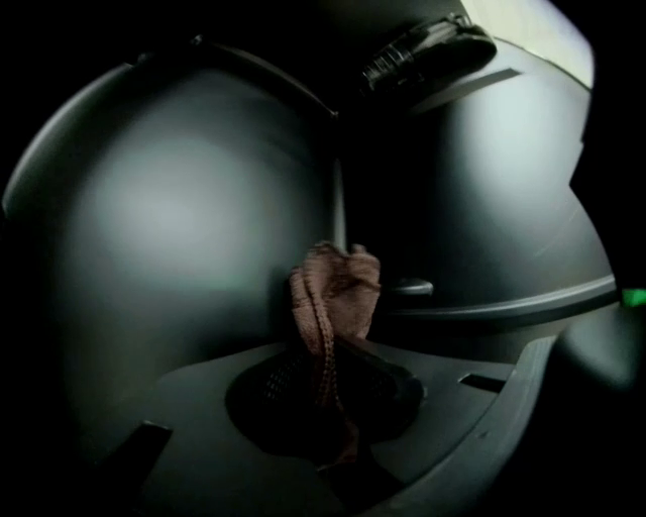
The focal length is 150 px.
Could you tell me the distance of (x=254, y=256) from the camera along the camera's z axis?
0.110 m

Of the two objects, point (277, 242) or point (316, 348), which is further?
point (277, 242)

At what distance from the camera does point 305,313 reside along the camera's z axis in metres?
0.098

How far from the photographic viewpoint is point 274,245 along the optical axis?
121 millimetres

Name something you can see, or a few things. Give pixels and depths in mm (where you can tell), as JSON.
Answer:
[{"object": "pinkish-brown cloth", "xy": [334, 298], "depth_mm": 108}, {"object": "ledge", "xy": [504, 309]}, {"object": "round dial", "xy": [424, 49]}]

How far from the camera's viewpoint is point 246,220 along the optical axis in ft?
0.356

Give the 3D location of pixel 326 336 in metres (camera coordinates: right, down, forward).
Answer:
(0.002, 0.054, 0.094)

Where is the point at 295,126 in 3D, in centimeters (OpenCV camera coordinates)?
(-3.4, -16.0, 15.3)

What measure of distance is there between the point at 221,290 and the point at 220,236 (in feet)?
0.122

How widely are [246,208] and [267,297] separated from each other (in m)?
0.072

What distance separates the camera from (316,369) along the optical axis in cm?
8.8

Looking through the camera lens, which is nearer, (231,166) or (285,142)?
(231,166)

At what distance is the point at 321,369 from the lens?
0.087m

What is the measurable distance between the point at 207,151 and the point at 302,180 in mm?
93

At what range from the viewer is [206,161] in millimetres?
91

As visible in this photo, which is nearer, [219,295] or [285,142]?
[219,295]

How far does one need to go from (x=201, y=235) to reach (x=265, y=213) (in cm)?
5.3

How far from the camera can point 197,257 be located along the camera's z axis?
8.3 centimetres
